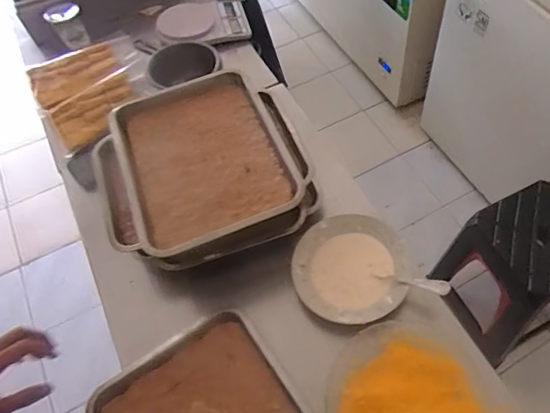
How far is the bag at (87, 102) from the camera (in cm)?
97.8
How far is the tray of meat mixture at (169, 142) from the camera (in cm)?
77.9
